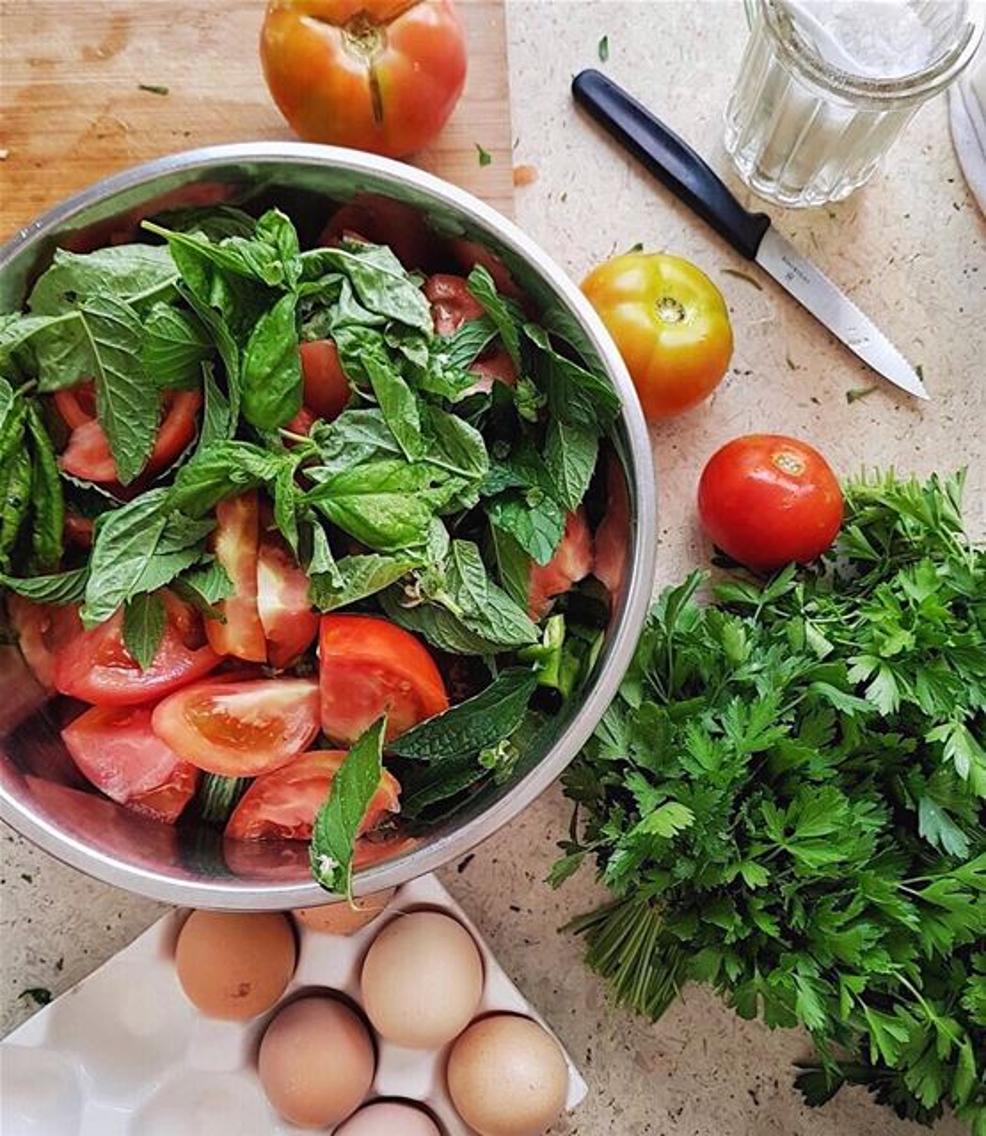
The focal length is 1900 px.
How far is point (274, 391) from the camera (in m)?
0.631
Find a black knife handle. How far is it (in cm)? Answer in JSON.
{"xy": [670, 160], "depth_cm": 78.1}
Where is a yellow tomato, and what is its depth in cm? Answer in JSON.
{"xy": [663, 327], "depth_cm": 73.0}
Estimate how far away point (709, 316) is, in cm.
73.7
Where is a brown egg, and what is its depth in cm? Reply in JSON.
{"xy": [421, 980], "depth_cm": 71.7}
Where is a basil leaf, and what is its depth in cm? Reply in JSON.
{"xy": [121, 382], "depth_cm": 64.4}
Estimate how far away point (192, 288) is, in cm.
63.1
